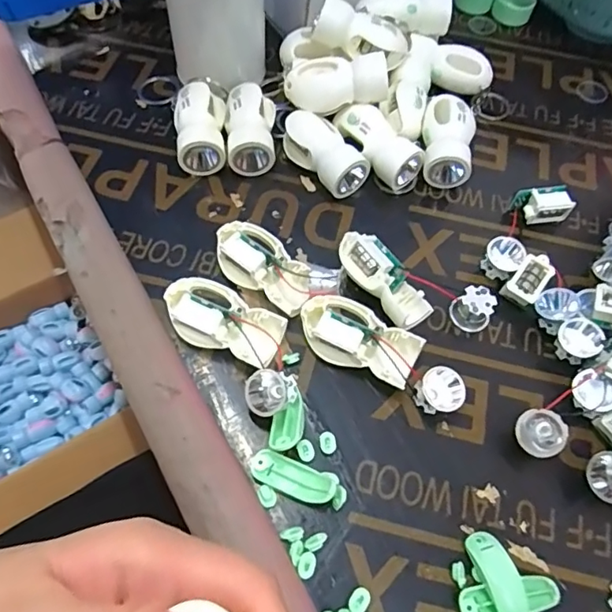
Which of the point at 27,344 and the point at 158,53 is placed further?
the point at 27,344

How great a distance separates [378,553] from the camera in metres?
0.25

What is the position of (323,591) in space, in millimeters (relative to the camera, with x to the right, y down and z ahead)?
(8, 128, 237)

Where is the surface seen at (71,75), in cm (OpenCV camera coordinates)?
(-17.3, -17.0, 39.2)

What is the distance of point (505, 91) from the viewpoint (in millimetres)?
407

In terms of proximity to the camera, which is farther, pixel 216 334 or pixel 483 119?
pixel 483 119

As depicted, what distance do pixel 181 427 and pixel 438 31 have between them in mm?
329

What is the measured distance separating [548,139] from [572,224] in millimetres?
77

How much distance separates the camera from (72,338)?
3.092ft

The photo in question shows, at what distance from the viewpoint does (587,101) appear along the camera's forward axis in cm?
41.3

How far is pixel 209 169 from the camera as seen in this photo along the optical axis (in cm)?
35.0

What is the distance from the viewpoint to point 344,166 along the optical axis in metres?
0.33

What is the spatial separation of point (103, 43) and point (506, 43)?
32.5 centimetres

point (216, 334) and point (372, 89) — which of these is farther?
point (372, 89)

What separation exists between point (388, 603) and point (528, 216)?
24.0 cm

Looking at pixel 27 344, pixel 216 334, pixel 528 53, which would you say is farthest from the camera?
pixel 27 344

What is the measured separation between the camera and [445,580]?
0.798 feet

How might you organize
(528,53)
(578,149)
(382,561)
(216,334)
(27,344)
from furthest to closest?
1. (27,344)
2. (528,53)
3. (578,149)
4. (216,334)
5. (382,561)

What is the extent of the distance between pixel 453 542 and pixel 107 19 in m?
0.45

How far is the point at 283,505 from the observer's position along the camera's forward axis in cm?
25.5

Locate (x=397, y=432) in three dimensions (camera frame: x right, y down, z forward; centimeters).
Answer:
(4.7, 6.6, 27.7)

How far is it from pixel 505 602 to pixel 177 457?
0.16 metres

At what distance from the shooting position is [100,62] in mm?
399
